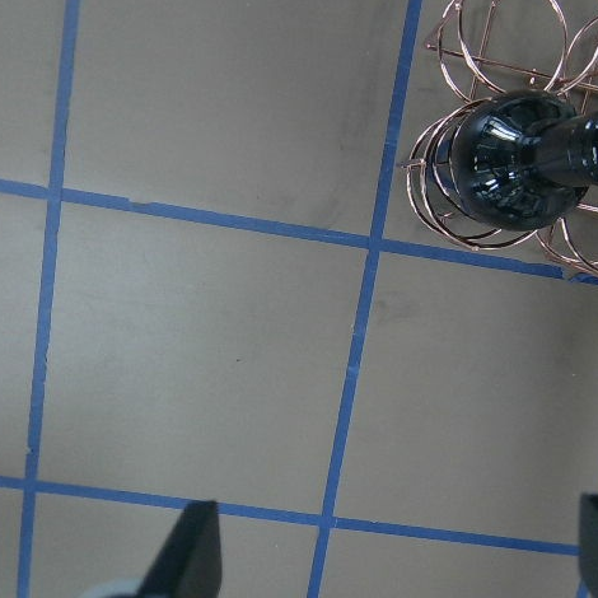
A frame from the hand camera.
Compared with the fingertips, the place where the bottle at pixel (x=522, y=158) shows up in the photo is higher.
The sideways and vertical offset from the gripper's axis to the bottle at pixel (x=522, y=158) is 0.068m to the right and 0.107m up.
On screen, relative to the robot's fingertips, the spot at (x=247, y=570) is lower.
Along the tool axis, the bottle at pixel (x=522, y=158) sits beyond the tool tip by 0.132m.
